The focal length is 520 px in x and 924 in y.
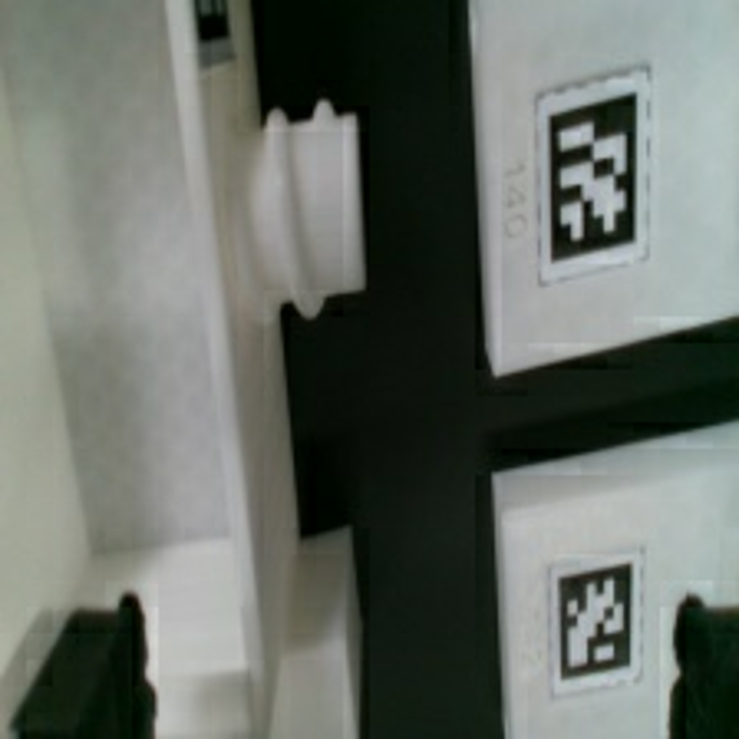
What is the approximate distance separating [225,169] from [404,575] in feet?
0.299

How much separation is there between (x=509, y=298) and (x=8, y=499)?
125mm

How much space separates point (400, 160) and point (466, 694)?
0.098 meters

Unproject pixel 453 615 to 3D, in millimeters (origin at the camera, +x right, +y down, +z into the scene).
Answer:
(25, 44, 162)

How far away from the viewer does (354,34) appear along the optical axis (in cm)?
12.9

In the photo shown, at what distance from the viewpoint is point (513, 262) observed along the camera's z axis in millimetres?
127

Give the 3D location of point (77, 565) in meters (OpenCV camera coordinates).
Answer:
(-0.086, 0.033, 0.151)

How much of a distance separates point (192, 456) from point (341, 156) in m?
0.078

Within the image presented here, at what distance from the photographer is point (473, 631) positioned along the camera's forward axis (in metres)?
0.163

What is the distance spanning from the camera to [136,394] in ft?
0.481

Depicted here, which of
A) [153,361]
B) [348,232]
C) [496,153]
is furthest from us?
[153,361]

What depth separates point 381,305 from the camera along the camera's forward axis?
0.142m

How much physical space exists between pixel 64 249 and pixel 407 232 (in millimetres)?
91

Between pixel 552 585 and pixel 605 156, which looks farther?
pixel 552 585

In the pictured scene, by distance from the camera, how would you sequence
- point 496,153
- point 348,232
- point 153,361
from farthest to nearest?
point 153,361 → point 496,153 → point 348,232

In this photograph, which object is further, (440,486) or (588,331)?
(440,486)

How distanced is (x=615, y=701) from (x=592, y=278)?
0.239ft

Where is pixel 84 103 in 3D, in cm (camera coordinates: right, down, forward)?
(-7.3, -3.7, 13.1)

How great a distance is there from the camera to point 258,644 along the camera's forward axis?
0.361 feet

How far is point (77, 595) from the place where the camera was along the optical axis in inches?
5.90

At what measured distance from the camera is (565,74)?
11.9cm

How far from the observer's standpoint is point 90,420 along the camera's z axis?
0.486 ft
